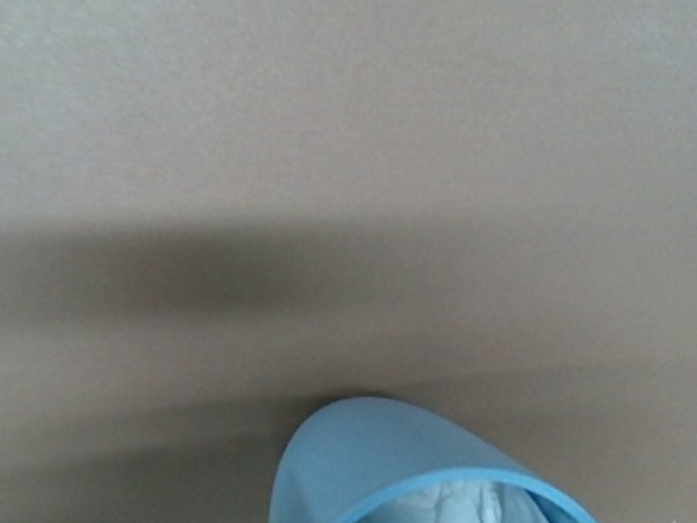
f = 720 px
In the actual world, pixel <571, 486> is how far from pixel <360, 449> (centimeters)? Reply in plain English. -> roughly 14.3 cm
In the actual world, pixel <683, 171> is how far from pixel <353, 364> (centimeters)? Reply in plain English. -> roughly 14.4 cm
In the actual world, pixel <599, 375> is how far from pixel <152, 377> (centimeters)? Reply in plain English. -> roughly 17.2 cm
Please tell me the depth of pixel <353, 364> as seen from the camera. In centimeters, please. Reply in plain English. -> Around 25.6 cm.
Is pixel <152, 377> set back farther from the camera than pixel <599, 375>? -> no
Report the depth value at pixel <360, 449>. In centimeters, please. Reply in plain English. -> 18.9 cm, roughly.
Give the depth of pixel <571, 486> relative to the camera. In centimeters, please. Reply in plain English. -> That's 29.5 cm.
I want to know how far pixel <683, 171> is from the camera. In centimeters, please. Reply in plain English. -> It's 28.1 cm away.
